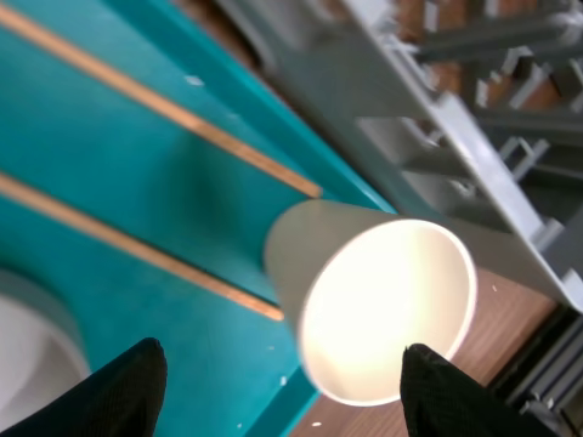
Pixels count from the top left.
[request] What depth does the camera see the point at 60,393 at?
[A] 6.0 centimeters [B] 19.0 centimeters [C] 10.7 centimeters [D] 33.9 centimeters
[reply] B
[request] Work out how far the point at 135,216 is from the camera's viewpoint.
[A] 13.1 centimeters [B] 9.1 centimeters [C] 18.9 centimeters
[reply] C
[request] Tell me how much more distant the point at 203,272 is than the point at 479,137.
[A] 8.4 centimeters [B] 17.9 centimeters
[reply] A
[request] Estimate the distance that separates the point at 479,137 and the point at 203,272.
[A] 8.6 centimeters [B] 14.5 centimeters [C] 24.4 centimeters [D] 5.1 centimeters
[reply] B
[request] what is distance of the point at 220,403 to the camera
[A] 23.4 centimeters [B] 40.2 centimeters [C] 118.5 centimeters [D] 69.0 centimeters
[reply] A
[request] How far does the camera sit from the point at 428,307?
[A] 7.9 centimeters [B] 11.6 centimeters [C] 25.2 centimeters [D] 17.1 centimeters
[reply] D
